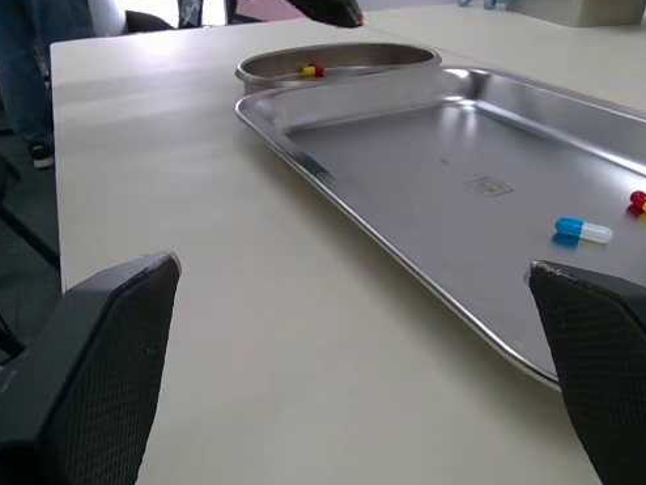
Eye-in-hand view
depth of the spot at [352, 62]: 0.490 m
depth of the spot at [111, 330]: 0.069 m
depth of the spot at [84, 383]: 0.061 m
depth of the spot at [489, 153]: 0.321 m
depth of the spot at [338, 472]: 0.134 m
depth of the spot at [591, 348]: 0.082 m
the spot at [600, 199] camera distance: 0.268 m
